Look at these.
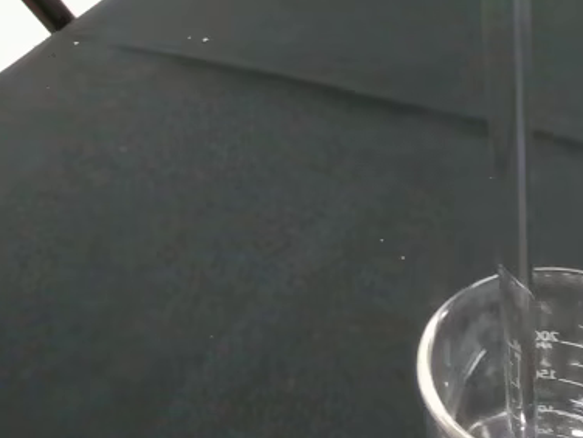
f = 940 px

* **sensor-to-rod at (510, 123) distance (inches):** 18.2
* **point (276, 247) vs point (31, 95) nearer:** point (276, 247)
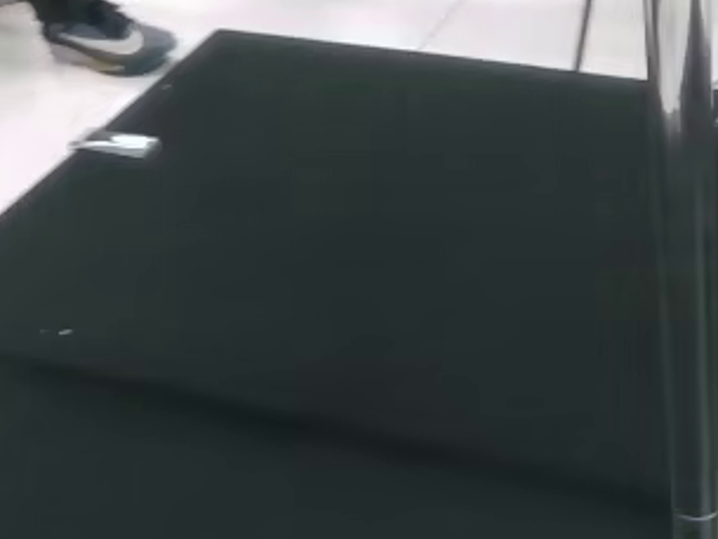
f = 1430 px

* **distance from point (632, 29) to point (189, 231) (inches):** 68.0
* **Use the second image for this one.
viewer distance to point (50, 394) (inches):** 25.3
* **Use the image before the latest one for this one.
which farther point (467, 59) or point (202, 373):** point (467, 59)
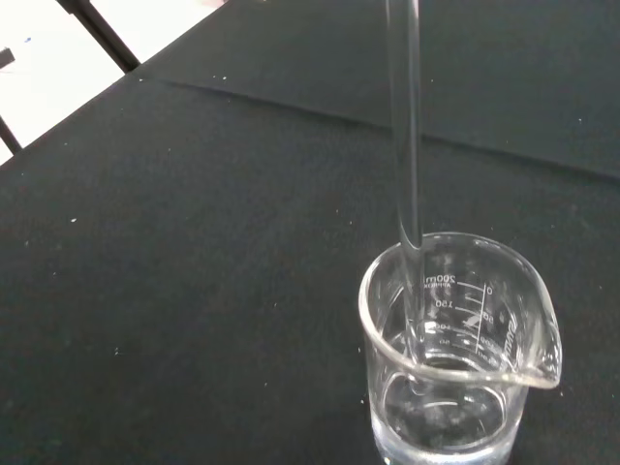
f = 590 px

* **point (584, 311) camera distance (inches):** 12.6
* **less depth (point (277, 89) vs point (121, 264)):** point (121, 264)
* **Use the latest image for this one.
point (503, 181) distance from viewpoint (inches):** 15.7
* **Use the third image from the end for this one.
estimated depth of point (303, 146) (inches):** 18.7
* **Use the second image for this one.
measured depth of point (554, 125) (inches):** 31.2
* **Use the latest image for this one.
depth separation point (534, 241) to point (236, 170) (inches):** 3.1
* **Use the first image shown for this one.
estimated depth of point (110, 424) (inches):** 14.2
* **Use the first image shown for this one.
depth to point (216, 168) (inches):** 18.6
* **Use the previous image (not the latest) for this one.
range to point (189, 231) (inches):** 29.1
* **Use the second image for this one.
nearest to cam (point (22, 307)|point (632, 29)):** point (22, 307)
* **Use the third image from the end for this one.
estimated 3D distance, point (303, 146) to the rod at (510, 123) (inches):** 4.1
